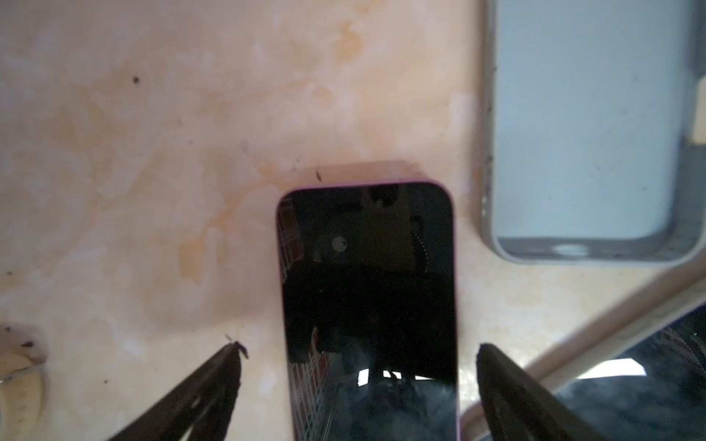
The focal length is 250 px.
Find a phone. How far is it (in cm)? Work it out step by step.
Pixel: (366, 239)
Opposite edges: (283, 316), (455, 310)
Size in pixels = sqrt((455 - 283)^2 + (316 - 310)^2) = 172 px
Actual size: about 7.4 cm
Depth = focal length * actual size / size in pixels = 250 * 7.4 / 172 = 10.8 cm
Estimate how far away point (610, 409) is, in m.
0.10
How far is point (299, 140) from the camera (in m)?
0.11
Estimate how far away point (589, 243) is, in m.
0.10
